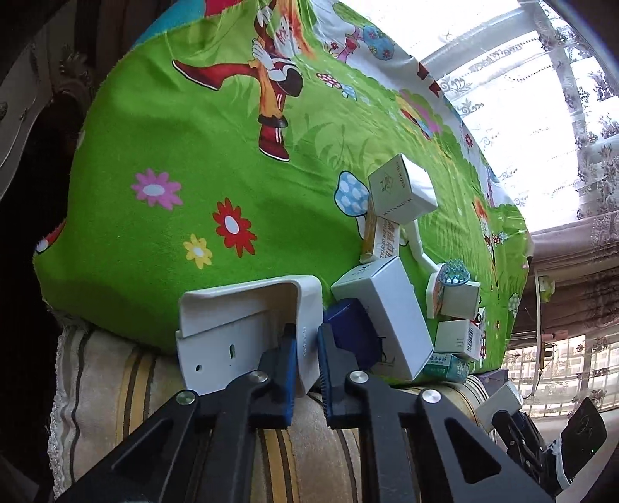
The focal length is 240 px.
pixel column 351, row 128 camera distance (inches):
9.0
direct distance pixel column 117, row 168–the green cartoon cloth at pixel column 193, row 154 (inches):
1.6
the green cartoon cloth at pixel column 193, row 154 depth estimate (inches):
4.1
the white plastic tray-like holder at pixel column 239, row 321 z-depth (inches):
4.2
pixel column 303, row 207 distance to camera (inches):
6.6
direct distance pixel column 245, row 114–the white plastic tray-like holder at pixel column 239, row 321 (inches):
5.7
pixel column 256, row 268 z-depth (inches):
5.5
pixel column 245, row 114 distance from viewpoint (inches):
5.8
